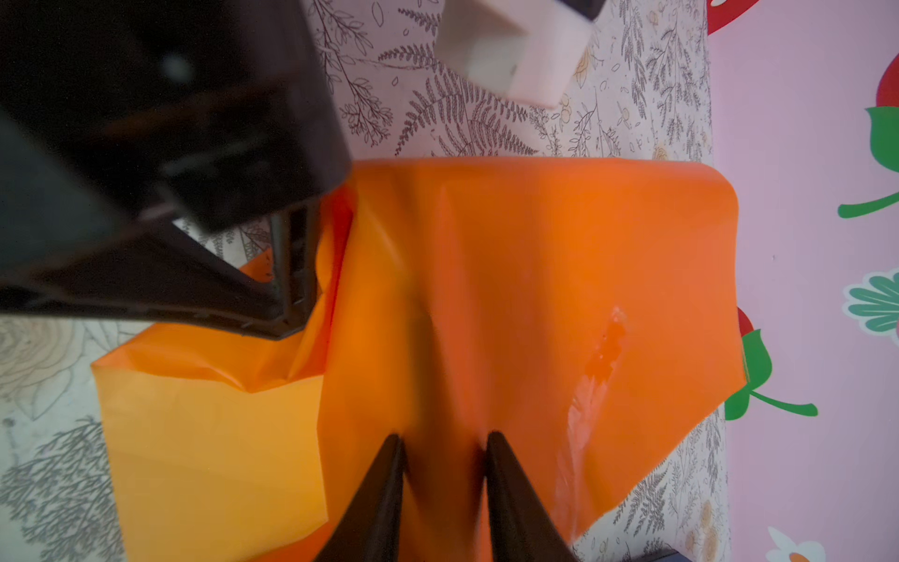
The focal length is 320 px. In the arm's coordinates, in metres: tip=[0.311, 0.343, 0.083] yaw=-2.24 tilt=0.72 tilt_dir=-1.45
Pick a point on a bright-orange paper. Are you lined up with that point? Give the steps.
Bright-orange paper: pixel (526, 305)
Going straight down, the gripper lands at: (440, 453)
Offset right in the picture ≈ 0.028 m
Offset up in the picture ≈ 0.041 m
Picture right, in the arm's axes = (cos(yaw), sin(yaw)) = (cos(-2.24), sin(-2.24)) = (-0.620, -0.784)
Picture up, in the arm's axes = (-sin(yaw), cos(yaw)) = (0.784, -0.620)
Move = offset right × picture right + offset up × picture up = 0.028 × (-0.620, -0.784) + 0.041 × (0.784, -0.620) = (0.015, -0.047) m
Goal = tip + move = (0.311, 0.343) + (0.015, -0.047) = (0.326, 0.296) m
Distance to move = √(0.015² + (-0.047)²) = 0.049 m
Lined up (within 0.02 m)? 0.049 ≥ 0.02, so no
